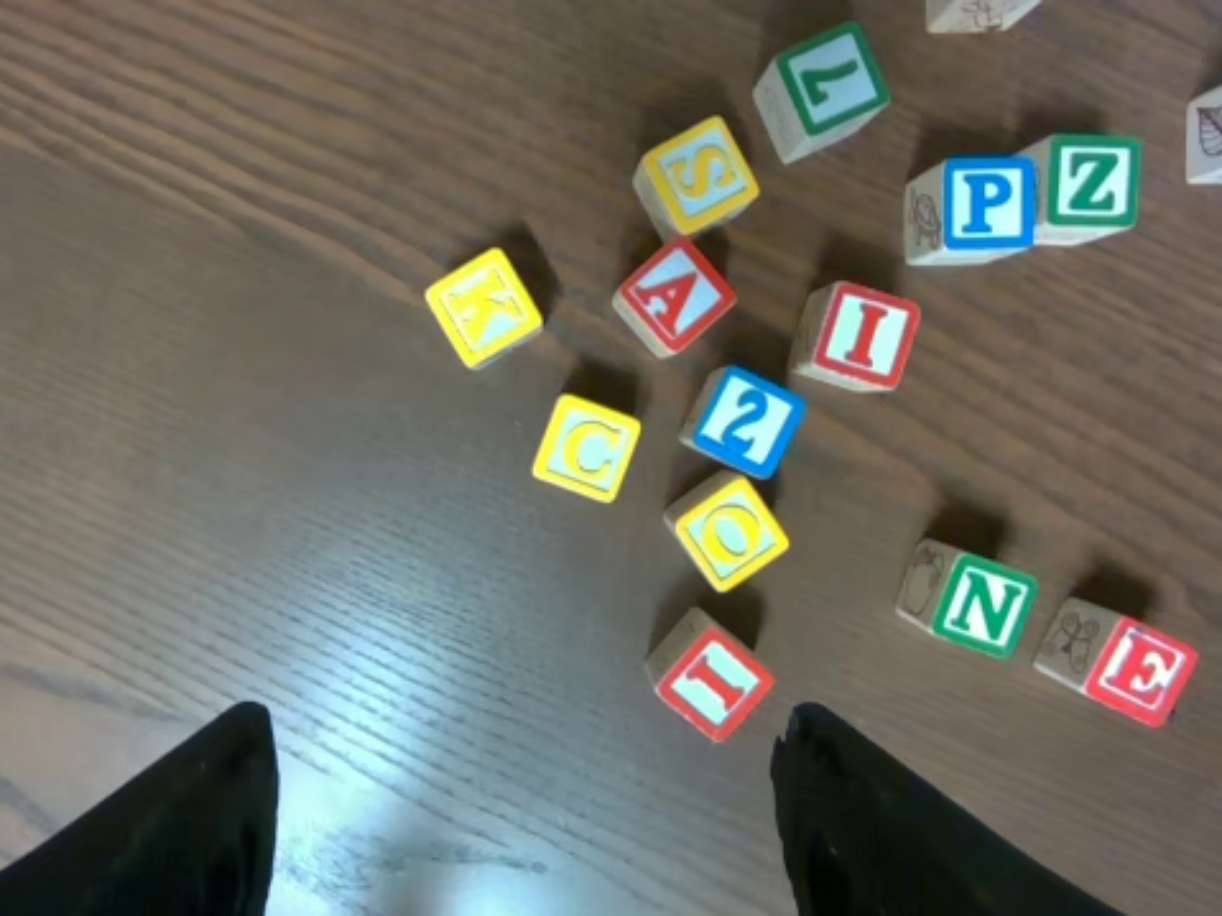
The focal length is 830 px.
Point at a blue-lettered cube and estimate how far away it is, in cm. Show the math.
Location: (748, 412)
Opposite edges: (699, 398), (788, 442)
Size in pixels = sqrt((788 - 699)^2 + (442 - 398)^2) = 99 px
Actual size: about 3.3 cm
Depth = focal length * actual size / size in pixels = 830 * 3.3 / 99 = 27.7 cm
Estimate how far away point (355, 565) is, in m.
0.314
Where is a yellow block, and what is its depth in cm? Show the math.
Location: (480, 304)
Opposite edges: (460, 269), (507, 348)
Size in pixels = sqrt((507 - 460)^2 + (348 - 269)^2) = 92 px
Actual size: about 3.1 cm
Depth = focal length * actual size / size in pixels = 830 * 3.1 / 92 = 28.0 cm
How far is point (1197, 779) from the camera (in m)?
0.310
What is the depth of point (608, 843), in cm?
31.8
